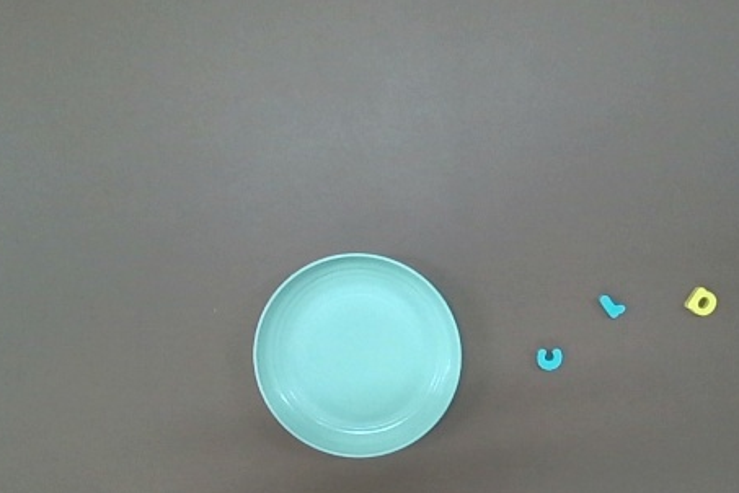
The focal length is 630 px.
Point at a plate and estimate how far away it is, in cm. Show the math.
Location: (356, 341)
Edges: (253, 355), (460, 355)
Span in pixels = 460 - 253 = 207 px
Physical span ~ 19.8 cm
Distance = focal length * physical span / span in pixels = 630 * 19.8 / 207 = 60.3 cm
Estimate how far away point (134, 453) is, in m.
0.644
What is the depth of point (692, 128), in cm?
59.1
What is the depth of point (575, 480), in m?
0.650
